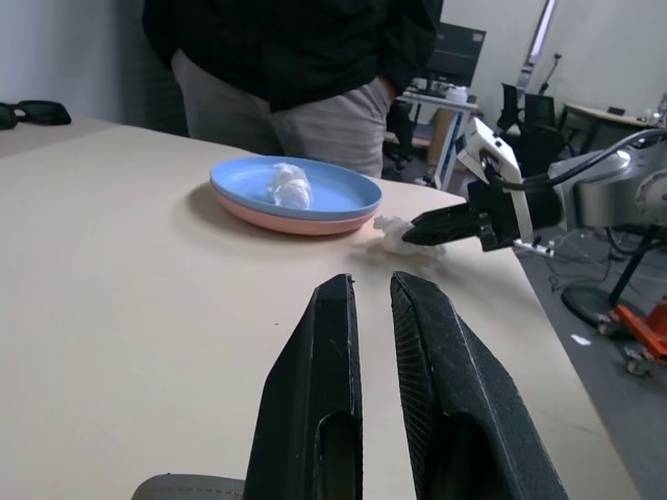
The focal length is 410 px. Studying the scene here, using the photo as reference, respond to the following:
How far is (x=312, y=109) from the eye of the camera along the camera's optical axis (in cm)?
78.8

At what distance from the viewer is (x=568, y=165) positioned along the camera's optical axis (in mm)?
358

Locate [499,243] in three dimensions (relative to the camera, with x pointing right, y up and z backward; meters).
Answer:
(0.151, 0.007, -0.373)

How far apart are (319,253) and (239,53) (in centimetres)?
55.7

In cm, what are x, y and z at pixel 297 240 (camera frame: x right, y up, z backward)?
(-3.6, 1.1, -40.9)

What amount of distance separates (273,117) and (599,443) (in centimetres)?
73.6

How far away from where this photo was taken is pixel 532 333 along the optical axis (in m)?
0.336

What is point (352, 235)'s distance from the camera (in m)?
0.440

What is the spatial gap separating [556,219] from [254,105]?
63.7 centimetres

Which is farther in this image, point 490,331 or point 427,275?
point 427,275

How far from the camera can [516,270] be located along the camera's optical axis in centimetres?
43.5

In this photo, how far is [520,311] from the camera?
363 mm

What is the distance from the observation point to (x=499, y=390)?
0.063m

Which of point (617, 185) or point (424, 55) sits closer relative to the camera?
point (617, 185)

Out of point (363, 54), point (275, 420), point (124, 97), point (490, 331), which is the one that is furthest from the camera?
point (124, 97)

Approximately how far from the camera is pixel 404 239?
0.413 m

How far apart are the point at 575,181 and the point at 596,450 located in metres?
0.214

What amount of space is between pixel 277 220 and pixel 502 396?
343 millimetres

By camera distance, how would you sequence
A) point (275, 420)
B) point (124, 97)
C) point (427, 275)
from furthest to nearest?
point (124, 97) → point (427, 275) → point (275, 420)

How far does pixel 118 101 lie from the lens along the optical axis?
983 mm

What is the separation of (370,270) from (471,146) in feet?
0.453

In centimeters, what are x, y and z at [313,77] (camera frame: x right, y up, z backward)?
(-3.8, 32.1, -75.8)

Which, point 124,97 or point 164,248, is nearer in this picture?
point 164,248
